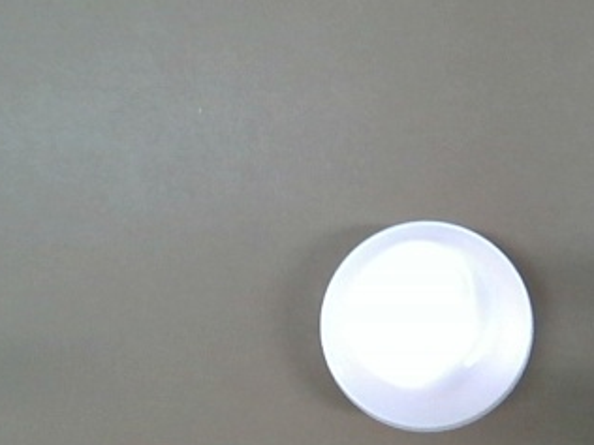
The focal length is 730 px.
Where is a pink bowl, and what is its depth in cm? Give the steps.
Pixel: (427, 327)
Edge pixels: (320, 326), (532, 326)
Apparent size = 532 − 320 = 212 px
Real size ≈ 12.8 cm
Distance from the camera = focal length × real size / apparent size = 730 × 12.8 / 212 = 44.1 cm
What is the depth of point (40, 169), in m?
0.453
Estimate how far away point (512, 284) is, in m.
0.443
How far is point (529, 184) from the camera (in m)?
0.450
